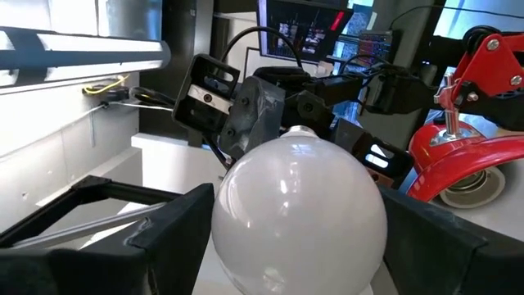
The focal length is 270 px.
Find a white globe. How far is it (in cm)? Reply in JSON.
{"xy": [299, 212], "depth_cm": 7.7}
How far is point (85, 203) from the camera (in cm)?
62.6
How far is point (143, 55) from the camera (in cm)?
184.2
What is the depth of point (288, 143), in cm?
9.0
